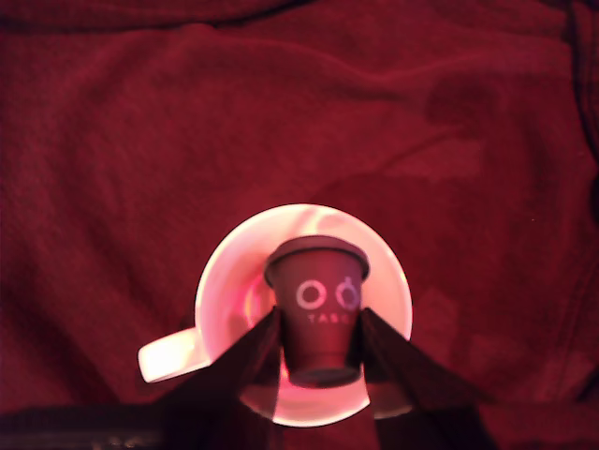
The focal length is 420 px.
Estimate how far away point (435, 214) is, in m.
0.258
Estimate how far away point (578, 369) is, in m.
0.229
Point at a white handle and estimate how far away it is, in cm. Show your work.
Pixel: (178, 353)
Edges: (166, 336), (179, 375)
Span in the image = √((179 − 166)² + (375 − 336)²) = 41 px
True span ≈ 1.5 cm
Depth = focal length × true span / span in the image = 420 × 1.5 / 41 = 15.4 cm
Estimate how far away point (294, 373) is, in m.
0.113
